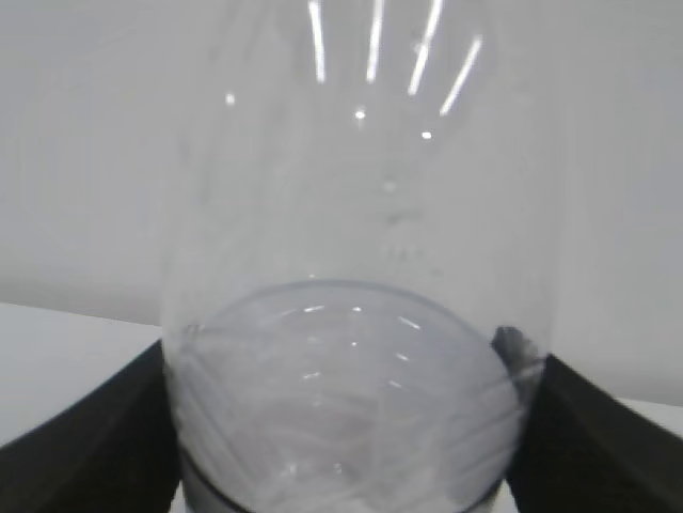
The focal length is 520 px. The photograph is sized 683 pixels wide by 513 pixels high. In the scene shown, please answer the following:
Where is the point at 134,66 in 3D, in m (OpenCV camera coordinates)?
(-0.104, -0.085, 0.264)

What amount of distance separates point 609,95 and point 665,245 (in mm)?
85

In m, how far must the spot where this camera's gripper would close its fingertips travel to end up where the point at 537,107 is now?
0.180

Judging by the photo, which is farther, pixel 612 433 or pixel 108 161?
pixel 108 161

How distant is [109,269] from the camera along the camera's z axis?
0.328m

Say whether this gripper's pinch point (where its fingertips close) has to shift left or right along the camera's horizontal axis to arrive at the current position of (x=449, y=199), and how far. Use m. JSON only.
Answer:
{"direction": "right", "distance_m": 0.058}

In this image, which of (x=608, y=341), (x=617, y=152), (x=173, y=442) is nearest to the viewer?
(x=173, y=442)

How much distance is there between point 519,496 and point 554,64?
0.638ft

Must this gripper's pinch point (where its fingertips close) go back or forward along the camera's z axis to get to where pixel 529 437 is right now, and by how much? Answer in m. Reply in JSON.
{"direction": "back", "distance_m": 0.025}

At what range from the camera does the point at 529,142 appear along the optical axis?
0.259 metres

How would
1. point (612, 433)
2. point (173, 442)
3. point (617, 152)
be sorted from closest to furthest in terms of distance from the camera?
point (612, 433)
point (173, 442)
point (617, 152)

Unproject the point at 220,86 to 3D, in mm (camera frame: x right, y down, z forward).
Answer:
(-62, -77, 267)

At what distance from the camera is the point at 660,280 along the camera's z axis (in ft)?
0.908

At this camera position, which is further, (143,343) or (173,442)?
(143,343)

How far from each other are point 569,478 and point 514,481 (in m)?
0.025

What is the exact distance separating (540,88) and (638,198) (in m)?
0.074

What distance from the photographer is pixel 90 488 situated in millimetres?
70

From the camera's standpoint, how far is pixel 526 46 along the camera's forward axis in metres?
0.237

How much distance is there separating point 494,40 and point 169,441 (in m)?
0.217

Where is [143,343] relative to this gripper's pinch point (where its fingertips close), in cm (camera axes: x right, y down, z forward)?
(-11.1, 3.4, 17.5)

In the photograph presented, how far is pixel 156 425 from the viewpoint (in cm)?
9.4

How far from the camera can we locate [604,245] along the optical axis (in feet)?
0.893

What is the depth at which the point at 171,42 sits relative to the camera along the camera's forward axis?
255mm

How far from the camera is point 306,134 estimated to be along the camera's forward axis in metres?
0.277

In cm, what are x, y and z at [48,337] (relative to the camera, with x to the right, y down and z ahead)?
(-16.4, 5.6, 29.4)

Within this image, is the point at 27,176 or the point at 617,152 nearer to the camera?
the point at 617,152

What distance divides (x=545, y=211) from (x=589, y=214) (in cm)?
2.0
